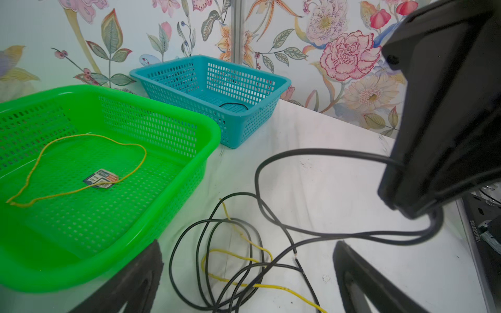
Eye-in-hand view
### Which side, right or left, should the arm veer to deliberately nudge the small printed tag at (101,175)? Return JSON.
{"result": "left"}

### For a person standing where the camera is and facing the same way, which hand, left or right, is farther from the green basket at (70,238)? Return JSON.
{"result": "right"}

